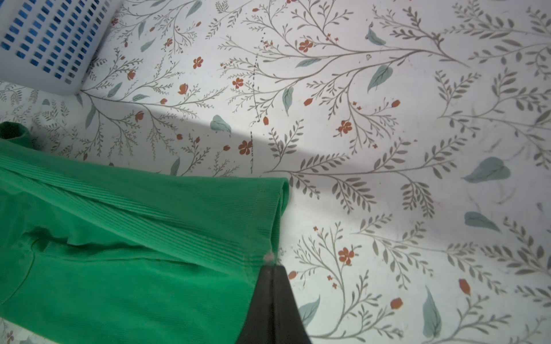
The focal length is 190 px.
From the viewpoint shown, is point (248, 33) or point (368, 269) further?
point (248, 33)

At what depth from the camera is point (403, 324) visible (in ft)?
0.49

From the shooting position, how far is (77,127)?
0.30 meters

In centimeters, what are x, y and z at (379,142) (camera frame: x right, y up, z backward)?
(10.0, 2.2, -18.2)

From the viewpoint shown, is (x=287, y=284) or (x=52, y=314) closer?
(x=287, y=284)

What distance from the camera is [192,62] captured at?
266mm

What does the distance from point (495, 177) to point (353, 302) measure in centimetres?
14.9

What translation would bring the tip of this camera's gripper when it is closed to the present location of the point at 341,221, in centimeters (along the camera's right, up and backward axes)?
(6.3, 0.4, -8.2)

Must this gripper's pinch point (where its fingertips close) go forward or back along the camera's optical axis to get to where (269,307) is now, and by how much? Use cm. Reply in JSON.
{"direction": "back", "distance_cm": 2.7}

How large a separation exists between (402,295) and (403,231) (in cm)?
4.7

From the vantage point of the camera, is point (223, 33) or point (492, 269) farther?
point (223, 33)

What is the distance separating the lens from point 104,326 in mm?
208

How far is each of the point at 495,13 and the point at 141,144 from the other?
0.41 meters

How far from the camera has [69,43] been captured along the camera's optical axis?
0.28m

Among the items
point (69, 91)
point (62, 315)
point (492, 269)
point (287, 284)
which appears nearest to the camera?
point (287, 284)

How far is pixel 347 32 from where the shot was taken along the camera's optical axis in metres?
0.22

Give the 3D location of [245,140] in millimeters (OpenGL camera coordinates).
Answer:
(-32, 29, -219)

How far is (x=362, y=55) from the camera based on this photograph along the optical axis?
0.21 metres

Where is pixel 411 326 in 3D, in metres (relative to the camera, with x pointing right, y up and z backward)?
(0.106, -0.115, -0.148)

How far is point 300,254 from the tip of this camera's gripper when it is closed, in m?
0.09

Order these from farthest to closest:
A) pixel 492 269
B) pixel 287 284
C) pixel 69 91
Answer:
pixel 69 91, pixel 492 269, pixel 287 284

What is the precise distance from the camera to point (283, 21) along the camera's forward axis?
0.794ft

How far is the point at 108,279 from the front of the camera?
219 millimetres

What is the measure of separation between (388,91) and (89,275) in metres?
0.38

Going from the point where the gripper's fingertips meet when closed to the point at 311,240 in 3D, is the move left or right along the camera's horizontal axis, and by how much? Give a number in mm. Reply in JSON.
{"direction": "right", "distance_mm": 36}

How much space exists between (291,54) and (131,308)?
31.9 cm

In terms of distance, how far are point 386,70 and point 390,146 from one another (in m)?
0.07
